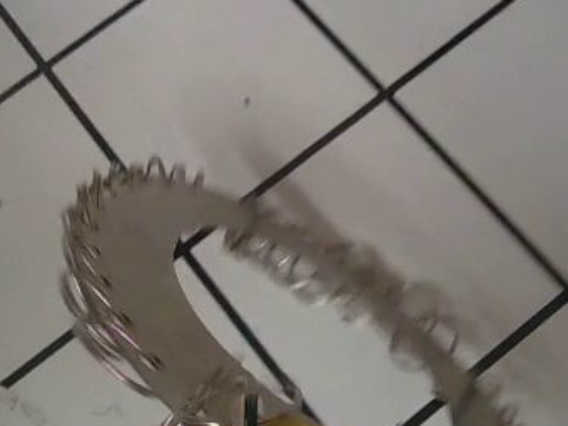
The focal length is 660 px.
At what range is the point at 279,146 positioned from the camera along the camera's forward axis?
259 mm

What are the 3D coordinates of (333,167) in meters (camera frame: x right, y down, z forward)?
(0.019, -0.017, 0.256)

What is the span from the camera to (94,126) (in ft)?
0.86

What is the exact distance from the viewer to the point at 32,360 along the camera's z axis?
0.780ft

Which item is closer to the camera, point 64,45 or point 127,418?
point 127,418

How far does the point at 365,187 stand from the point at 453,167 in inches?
1.35

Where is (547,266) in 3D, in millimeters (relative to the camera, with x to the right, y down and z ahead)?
(94, 19, 245)

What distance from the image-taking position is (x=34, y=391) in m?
0.23

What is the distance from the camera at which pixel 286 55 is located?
27.0 cm

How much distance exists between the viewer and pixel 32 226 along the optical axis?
25.2cm

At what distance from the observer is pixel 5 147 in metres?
0.26

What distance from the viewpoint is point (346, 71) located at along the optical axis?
0.877 feet

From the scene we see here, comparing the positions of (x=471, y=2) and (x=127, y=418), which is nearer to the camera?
(x=127, y=418)

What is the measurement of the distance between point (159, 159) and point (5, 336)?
0.09 m

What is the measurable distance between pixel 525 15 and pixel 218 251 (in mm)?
156

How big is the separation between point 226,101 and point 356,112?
0.170 feet

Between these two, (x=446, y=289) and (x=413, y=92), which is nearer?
(x=446, y=289)

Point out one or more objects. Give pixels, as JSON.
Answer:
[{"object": "keyring", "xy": [202, 395]}]
